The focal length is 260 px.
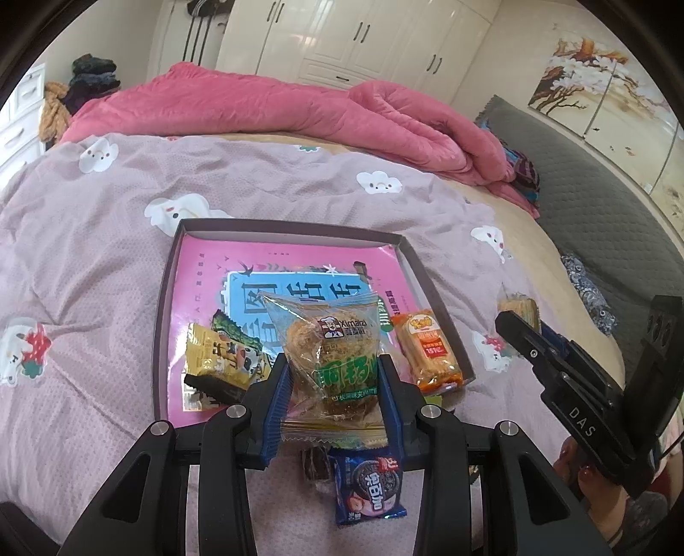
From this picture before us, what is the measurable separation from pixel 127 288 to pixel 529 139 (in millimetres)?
2030

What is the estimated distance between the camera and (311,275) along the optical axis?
0.988ft

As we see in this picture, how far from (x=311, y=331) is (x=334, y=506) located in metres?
0.16

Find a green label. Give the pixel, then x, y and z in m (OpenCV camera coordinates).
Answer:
(349, 373), at (0.005, 0.032, 0.102)

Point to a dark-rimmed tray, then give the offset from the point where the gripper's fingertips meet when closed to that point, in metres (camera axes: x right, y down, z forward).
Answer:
(290, 226), offset (-0.055, -0.116, 0.180)

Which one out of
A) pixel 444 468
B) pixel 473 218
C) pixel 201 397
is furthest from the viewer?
pixel 473 218

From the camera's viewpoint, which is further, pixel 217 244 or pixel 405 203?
pixel 405 203

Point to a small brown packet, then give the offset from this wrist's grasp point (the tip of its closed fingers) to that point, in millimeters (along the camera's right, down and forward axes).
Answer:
[315,463], offset (-16, 92, 36)

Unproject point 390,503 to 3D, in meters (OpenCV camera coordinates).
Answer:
(0.042, 0.162, 0.153)

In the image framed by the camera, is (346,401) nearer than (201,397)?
Yes

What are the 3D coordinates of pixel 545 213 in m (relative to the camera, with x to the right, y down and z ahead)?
(1.199, -0.458, 1.111)

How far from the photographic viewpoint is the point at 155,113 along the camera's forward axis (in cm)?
38.9

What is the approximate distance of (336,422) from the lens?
0.11 meters

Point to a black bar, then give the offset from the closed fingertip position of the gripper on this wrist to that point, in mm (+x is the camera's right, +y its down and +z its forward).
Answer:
(212,387), offset (-93, 36, 42)

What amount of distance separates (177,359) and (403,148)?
0.78 m

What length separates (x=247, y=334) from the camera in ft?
0.76

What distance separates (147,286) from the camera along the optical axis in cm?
21.5

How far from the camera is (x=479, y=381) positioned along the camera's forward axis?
0.27m

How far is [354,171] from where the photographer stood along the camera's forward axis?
1.570ft

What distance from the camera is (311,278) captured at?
0.30 meters

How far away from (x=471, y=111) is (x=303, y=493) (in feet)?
9.50

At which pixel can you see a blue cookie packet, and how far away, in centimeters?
(369, 488), 15.7 centimeters

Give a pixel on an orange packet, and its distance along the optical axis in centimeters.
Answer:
(429, 350), 24.9 centimeters
